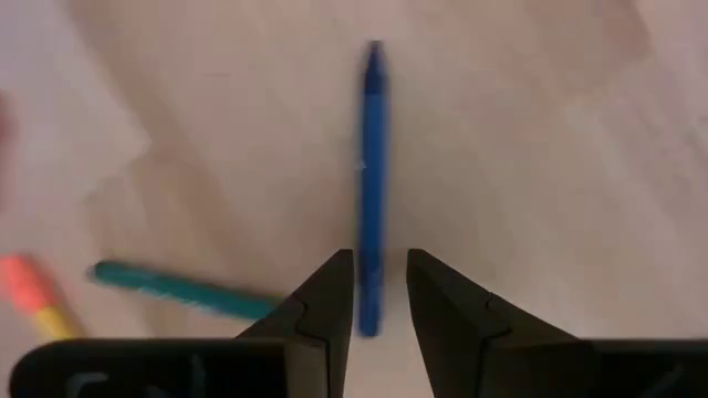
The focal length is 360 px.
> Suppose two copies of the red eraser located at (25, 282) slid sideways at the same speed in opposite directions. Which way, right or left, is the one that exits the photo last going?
right
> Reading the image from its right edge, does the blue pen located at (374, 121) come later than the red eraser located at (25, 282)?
no
